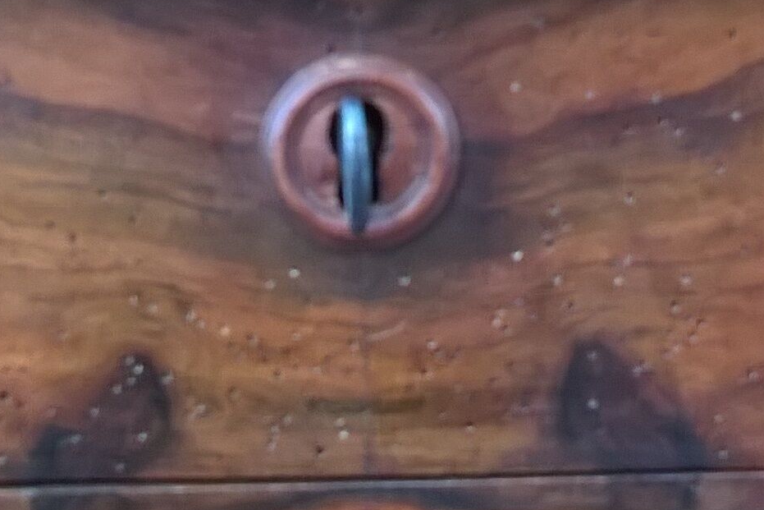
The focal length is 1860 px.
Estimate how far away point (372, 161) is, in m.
0.34
